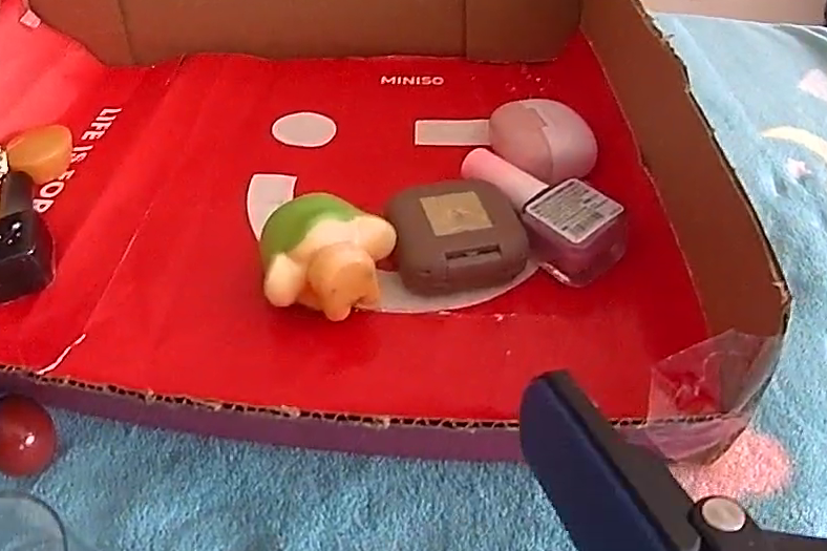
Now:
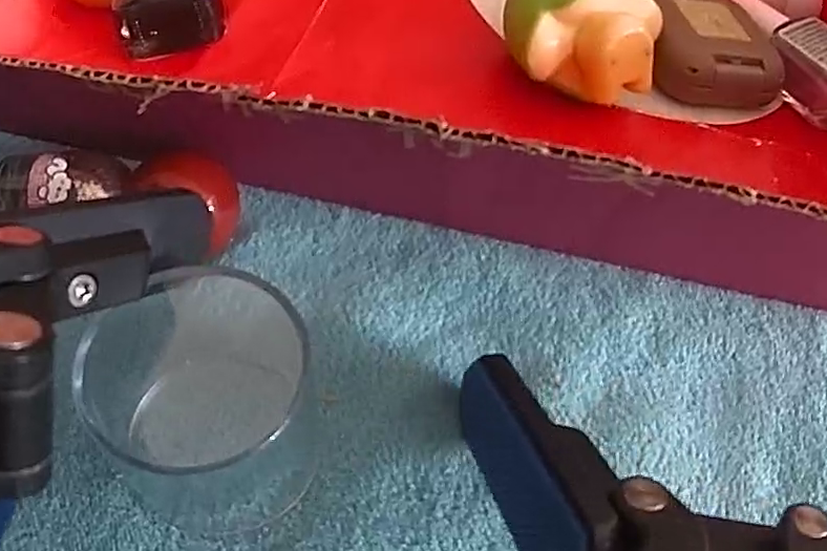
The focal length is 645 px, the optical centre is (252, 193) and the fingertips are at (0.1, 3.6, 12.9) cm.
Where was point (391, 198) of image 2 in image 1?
[157, 424]
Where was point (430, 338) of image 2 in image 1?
[189, 521]
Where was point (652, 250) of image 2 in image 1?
[353, 448]
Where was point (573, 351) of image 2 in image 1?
[295, 525]
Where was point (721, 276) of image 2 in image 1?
[433, 454]
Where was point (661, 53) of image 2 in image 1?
[398, 262]
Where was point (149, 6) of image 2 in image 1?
out of view
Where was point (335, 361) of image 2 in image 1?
[122, 541]
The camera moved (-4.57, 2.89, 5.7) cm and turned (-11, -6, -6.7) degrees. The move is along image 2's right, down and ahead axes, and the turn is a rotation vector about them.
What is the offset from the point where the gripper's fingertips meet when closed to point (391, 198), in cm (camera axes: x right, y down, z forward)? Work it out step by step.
Same point in image 1: (157, 424)
Lens distortion: small
Corrected for the turn = (157, 424) rotated by (11, 6, 6.7) degrees = (210, 282)
Parallax in x = 210 − 391 = -181 px
Pixels from centre = 210 − 252 = -42 px
Depth = (focal length × move right − pixels from centre × move ahead) / parallax = (645 × (-4.57) − (-42) × 5.7) / (-181) = (-2947.65 − (-239.4)) / (-181) = -2708.25 / (-181) = 15.0 cm
Right of the camera = (x − centre x) × depth / focal length = (391 − 252) × 15.0 / 645 = 3.2 cm
Down from the camera = (y − centre y) × depth / focal length = (198 − 193) × 15.0 / 645 = 0.1 cm
From the fingertips = (right, down, depth) − fingertips = (3.2, 0.1, 15.0) − (0.1, 3.6, 12.9) = (3.1, -3.5, 2.1) cm
Would closing now pinch that exact spot? no
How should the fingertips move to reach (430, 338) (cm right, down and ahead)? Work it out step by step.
Same point in image 1: (189, 521)
Lens distortion: too large to triangulate
Estimated depth ≈ 12.8 cm
Right of the camera ≈ 3.7 cm
Down from the camera ≈ 3.0 cm
From the fingertips = (right, down, depth) − fingertips = (3.7, 3.0, 12.8) − (0.1, 3.6, 12.9) = (3.6, -0.6, -0.1) cm
Would closing now pinch that exact spot? maybe
